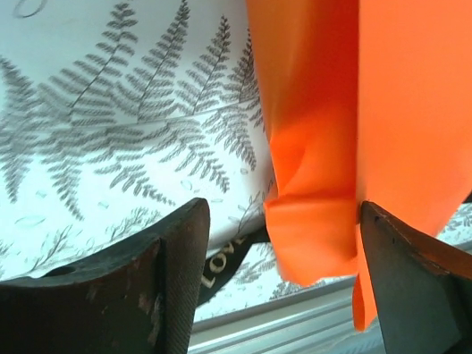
In which direction and by how much should the end effector translate sideways to align with the ribbon located at [222, 260]? Answer in centimetres.
Left by 3.7 centimeters
How far is the ribbon located at [222, 260] beyond where the jaws currently end, along the gripper axis? Answer in centimetres.
1.0 centimeters
